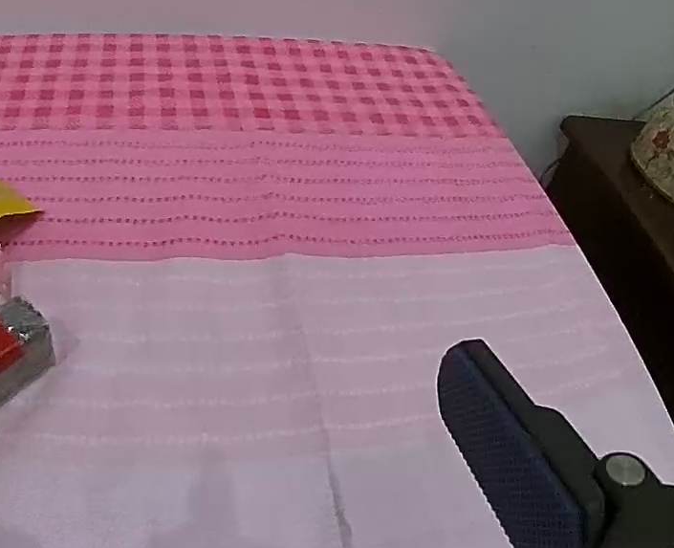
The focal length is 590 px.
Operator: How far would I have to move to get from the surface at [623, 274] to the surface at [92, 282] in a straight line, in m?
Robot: Around 0.605m, point to point.
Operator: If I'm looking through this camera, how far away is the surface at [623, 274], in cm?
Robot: 66.8cm, roughly.
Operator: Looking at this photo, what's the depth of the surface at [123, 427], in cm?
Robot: Around 27.5cm.
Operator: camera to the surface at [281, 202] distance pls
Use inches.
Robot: Roughly 15.9in from the viewpoint.
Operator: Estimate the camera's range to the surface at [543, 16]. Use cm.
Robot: Close to 62.6cm.
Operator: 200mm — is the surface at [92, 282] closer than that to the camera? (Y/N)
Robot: N
